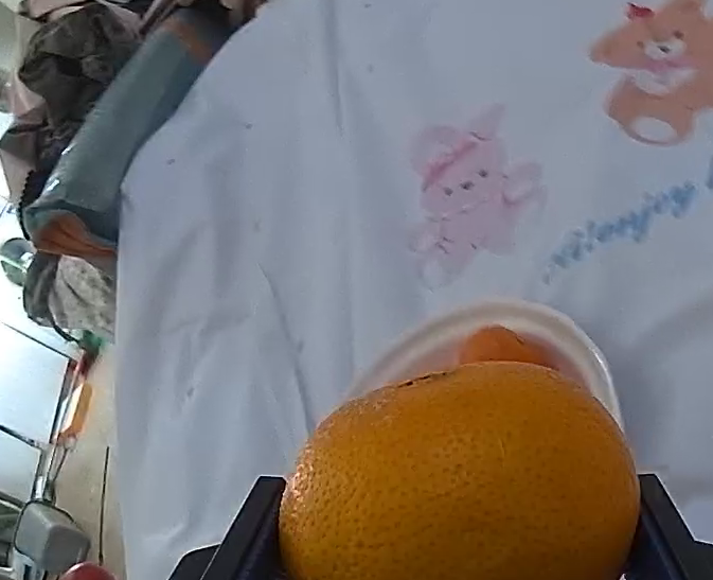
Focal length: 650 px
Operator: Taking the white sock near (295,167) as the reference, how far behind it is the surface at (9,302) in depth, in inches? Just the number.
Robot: not in frame
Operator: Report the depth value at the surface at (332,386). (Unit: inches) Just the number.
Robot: 17.3
